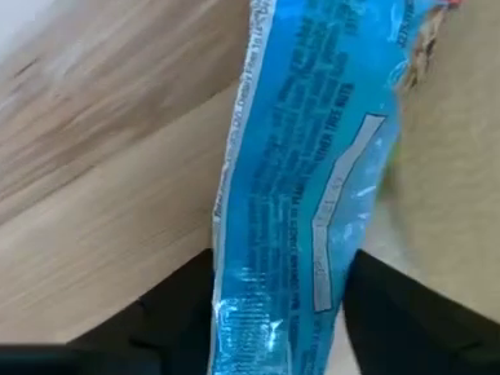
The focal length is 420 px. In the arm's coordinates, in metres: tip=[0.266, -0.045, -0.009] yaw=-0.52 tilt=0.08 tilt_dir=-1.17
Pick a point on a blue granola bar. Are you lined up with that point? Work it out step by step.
Blue granola bar: at (300, 204)
Spot straight below the gripper: (283, 268)
Offset right in the image ≈ -0.001 m
Offset up in the image ≈ 0.027 m
Image right, in the arm's axes = (cos(yaw), sin(yaw)) = (cos(-0.52), sin(-0.52)) = (0.868, -0.497)
Image up, in the arm's axes = (-sin(yaw), cos(yaw)) = (0.497, 0.868)
Move = offset right × image right + offset up × image up = -0.001 × (0.868, -0.497) + 0.027 × (0.497, 0.868) = (0.013, 0.024) m
Goal = tip + move = (0.266, -0.045) + (0.013, 0.024) = (0.279, -0.021) m
Length of the move = √(0.013² + 0.024²) = 0.027 m
Lined up (within 0.02 m)? 0.027 ≥ 0.02, so no
